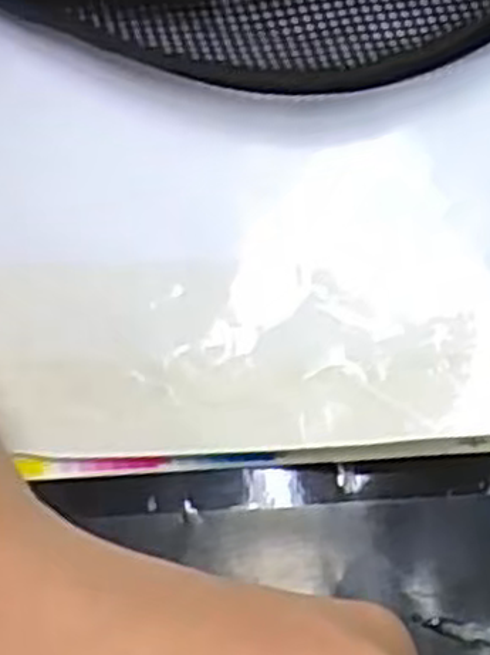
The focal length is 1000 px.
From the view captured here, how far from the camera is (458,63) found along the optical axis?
317 mm

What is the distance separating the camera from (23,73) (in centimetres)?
34.2

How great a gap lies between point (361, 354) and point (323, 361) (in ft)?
0.036

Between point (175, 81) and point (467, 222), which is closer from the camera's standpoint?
point (467, 222)

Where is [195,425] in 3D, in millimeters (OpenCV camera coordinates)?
(-13, 26, 272)

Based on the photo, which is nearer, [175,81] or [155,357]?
[155,357]

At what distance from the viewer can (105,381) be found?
28.5cm

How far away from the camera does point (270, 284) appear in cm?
29.2

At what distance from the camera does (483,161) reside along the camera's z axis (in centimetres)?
29.8

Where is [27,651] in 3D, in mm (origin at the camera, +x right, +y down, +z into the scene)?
(-35, 53, 167)

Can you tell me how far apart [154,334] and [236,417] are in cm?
3.8

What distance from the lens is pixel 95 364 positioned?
290 mm

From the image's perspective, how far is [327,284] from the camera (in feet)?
0.949

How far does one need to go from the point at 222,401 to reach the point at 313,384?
25 millimetres

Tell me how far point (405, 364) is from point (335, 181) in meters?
0.069

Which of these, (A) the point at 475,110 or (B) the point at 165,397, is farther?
(A) the point at 475,110

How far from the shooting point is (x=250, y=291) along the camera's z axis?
29.3 cm

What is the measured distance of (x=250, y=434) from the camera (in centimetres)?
26.8

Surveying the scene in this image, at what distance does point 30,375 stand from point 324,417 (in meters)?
0.085

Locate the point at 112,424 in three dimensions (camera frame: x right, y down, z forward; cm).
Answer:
(-3.5, 2.6, 27.8)
